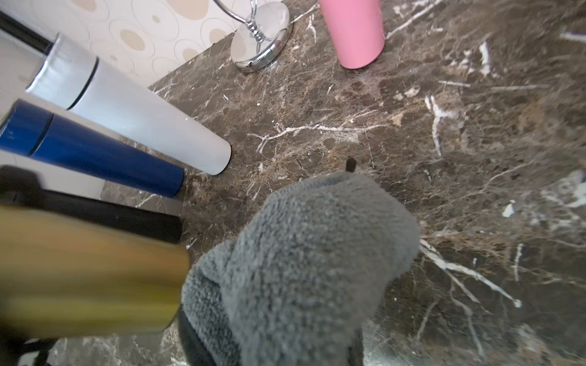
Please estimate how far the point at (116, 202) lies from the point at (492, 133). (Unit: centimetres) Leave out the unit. 73.9
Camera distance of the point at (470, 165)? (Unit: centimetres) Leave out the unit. 19.5
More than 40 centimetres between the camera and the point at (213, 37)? Yes
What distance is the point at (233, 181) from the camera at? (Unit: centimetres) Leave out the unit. 34.3
